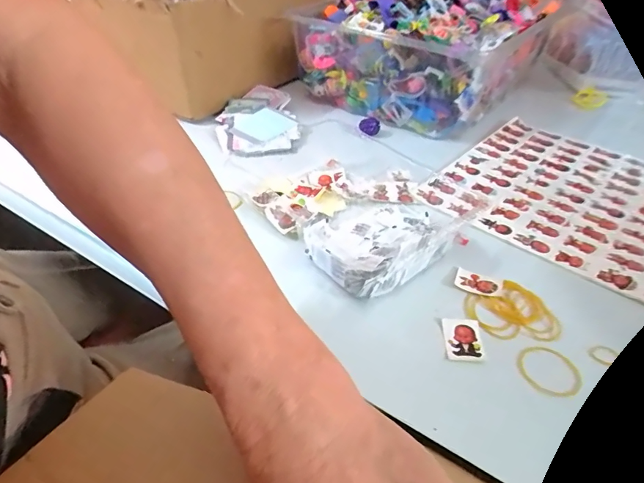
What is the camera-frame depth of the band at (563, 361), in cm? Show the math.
Opposite edges: (518, 354), (579, 391)
Real span parallel to the image plane ≈ 5.4 cm
Apparent span = √((579 − 518)² + (391 − 354)²) = 71 px
Focal length ≈ 430 px
Distance from the camera = focal length × real span ÷ apparent span = 430 × 5.4 ÷ 71 = 32.7 cm
